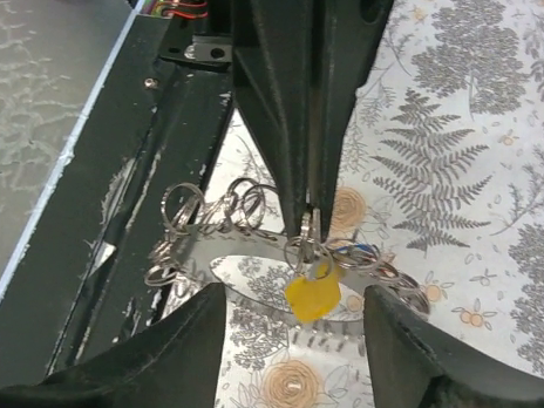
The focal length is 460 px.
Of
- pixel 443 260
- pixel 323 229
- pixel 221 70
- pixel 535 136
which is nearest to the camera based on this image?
pixel 323 229

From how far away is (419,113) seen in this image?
1.346 feet

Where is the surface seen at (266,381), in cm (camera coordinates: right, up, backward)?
(-0.4, -12.7, -32.1)

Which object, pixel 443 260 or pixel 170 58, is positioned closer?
pixel 443 260

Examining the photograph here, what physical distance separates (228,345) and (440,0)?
0.39 m

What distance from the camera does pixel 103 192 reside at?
394 millimetres

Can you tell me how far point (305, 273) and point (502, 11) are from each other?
41.5 centimetres

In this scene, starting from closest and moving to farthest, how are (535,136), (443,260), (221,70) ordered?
(443,260) → (535,136) → (221,70)

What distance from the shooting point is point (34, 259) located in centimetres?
37.2

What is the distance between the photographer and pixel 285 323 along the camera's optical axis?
338 millimetres

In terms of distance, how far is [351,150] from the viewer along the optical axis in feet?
1.31

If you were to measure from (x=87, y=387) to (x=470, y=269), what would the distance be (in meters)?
0.33

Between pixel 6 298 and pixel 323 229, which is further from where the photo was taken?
pixel 6 298

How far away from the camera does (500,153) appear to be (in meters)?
0.39

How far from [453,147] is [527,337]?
16.6 centimetres

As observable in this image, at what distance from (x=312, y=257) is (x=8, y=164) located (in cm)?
35.0

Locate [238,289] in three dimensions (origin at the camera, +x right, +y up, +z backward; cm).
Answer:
(-2.6, -6.6, -35.3)

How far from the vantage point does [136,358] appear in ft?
0.28

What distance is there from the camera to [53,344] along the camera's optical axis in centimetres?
34.1

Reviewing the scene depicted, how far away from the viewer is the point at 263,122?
0.20m

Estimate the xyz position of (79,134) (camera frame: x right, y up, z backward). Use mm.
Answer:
(-171, 61, -422)

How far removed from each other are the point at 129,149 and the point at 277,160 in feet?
0.86
